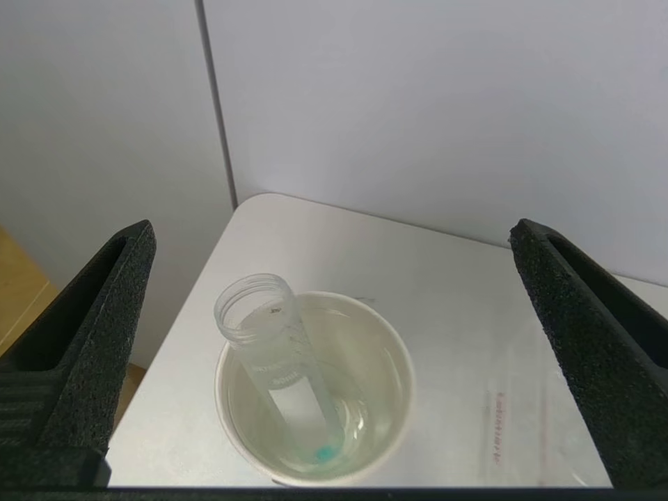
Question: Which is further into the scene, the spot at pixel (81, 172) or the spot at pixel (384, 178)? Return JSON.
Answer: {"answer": "spot at pixel (81, 172)"}

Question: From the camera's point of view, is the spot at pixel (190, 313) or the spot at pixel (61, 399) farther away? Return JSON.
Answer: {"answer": "spot at pixel (190, 313)"}

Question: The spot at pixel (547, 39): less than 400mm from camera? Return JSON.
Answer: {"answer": true}

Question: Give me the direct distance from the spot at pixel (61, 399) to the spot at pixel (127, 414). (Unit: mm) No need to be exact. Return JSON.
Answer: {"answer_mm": 224}

